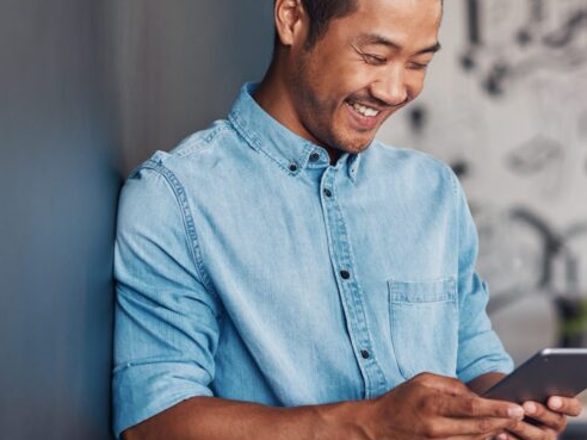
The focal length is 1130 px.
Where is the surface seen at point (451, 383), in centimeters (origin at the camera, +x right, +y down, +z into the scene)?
(18, 18, 126)

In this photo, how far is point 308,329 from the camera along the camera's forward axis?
143cm

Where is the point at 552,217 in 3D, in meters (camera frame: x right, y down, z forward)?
(1.90, -0.02, 8.18)

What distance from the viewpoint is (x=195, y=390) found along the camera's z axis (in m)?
1.35

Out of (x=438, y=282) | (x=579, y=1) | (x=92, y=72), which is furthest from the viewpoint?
(x=579, y=1)

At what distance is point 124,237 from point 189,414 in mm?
227

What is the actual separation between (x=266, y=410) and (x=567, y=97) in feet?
23.8

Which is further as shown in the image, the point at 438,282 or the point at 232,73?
the point at 232,73

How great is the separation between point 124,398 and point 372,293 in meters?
0.34

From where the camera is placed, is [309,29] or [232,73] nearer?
[309,29]

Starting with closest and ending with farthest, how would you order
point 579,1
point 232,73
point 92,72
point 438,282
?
point 92,72, point 438,282, point 232,73, point 579,1

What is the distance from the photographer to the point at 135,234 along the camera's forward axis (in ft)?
4.53

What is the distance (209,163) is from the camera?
1454 millimetres

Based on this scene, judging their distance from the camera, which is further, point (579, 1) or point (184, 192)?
point (579, 1)

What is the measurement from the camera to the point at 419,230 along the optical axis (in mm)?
1570

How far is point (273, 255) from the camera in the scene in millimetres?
1436

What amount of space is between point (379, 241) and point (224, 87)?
0.69 m

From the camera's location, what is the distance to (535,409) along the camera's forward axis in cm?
139

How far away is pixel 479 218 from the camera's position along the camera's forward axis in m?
8.20

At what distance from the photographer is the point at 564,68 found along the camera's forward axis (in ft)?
26.9

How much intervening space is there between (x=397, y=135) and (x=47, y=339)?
7228mm

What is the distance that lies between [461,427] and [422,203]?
17.1 inches

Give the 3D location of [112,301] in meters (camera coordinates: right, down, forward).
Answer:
(-0.22, 0.10, 1.42)
